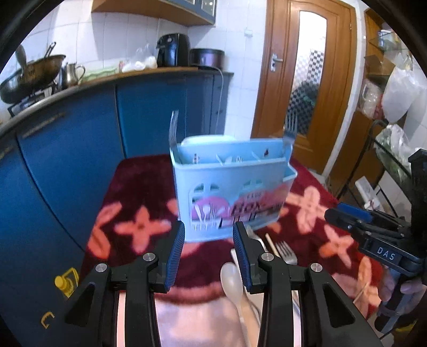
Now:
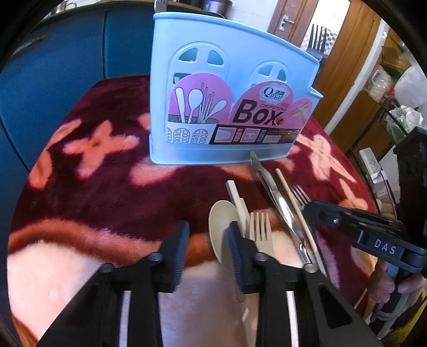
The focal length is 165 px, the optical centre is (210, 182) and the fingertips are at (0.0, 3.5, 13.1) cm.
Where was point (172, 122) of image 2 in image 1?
[194, 222]
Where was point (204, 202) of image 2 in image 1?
[217, 264]
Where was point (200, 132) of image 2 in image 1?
[211, 224]
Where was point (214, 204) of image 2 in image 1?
[223, 265]
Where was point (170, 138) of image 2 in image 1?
[194, 229]
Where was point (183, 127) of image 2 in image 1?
[201, 223]
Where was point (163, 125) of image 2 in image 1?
[189, 223]
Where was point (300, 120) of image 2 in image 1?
[280, 198]
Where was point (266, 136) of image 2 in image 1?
[256, 215]
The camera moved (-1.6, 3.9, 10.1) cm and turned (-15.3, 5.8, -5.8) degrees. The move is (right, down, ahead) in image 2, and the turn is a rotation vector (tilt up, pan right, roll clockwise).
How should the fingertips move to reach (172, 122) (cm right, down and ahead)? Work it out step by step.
Same point in image 1: (194, 222)
Lens distortion: too large to triangulate
Depth by eye ≈ 12.8 cm
Right of the camera ≈ -3.1 cm
Down from the camera ≈ -5.0 cm
Offset = (right, down, depth) - fingertips = (-3.1, -5.0, 12.8) - (0.0, 3.5, 13.1) = (-3.1, -8.5, -0.3) cm
If I closed now, would that point be between the fingertips? no
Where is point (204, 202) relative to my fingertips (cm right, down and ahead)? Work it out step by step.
Same point in image 1: (217, 264)
Lens distortion: too large to triangulate
Depth by eye ≈ 14.2 cm
Right of the camera = (x - centre x) · depth / focal length = (204 - 210) · 14.2 / 165 = -0.5 cm
Down from the camera = (y - centre y) · depth / focal length = (202 - 182) · 14.2 / 165 = 1.7 cm
Offset = (right, down, depth) - fingertips = (-0.5, 1.7, 14.2) - (0.0, 3.5, 13.1) = (-0.5, -1.8, 1.1) cm
If I closed now, would that point be between the fingertips? no
